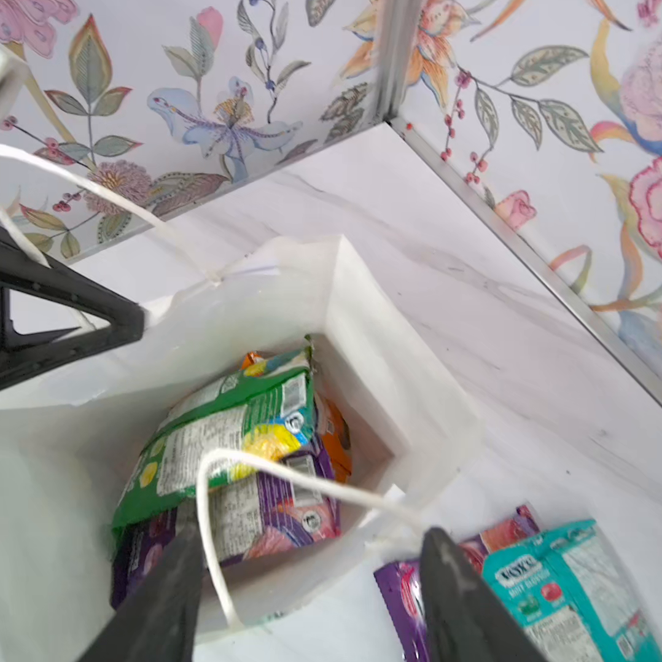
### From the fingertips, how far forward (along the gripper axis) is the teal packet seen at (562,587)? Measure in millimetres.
Roughly 146 millimetres.

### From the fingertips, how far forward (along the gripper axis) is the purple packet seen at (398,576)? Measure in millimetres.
Roughly 164 millimetres.

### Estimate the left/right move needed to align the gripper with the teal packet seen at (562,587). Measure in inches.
8.4 inches to the right.

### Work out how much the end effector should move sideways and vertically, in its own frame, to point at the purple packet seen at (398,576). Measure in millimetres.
Move 83 millimetres to the right and 269 millimetres down.

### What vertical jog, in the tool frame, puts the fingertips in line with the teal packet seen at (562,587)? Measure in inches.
The up/down move of the end effector in its own frame that lines it up with the teal packet seen at (562,587) is 10.0 inches down.

